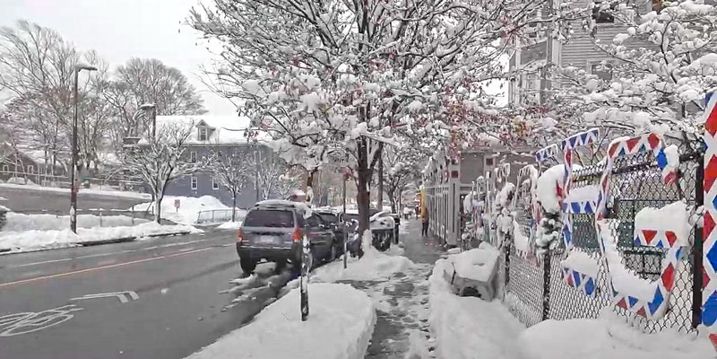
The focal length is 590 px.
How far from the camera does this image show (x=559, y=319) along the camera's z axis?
6125mm

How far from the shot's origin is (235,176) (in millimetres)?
45812

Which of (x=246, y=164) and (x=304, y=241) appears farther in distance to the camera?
(x=246, y=164)

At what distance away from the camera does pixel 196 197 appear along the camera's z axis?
62.3 meters

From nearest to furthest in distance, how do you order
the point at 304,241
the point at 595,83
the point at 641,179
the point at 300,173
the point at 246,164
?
1. the point at 641,179
2. the point at 304,241
3. the point at 595,83
4. the point at 300,173
5. the point at 246,164

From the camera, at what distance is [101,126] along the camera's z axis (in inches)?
2029

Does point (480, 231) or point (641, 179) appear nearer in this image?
point (641, 179)

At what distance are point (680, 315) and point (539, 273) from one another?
7.79 feet

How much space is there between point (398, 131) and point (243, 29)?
413cm

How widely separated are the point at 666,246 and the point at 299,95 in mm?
7756

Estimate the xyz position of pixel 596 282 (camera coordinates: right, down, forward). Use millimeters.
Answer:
(1938, 836, 4801)

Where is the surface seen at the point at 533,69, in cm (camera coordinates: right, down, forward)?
(396, -248, 1333)

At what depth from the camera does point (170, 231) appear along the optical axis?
32.5 metres

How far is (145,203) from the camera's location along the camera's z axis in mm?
48719

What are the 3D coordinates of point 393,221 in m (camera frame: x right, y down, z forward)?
(1.34, 1.62, 22.92)

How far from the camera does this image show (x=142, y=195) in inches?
2013

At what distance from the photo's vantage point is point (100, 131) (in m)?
52.0

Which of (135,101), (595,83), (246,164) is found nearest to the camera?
(595,83)

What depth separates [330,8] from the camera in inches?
508

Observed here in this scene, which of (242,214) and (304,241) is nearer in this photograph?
(304,241)

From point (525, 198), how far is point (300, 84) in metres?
4.43

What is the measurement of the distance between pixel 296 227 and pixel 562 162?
9343 mm

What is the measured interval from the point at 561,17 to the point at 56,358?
10.1 m
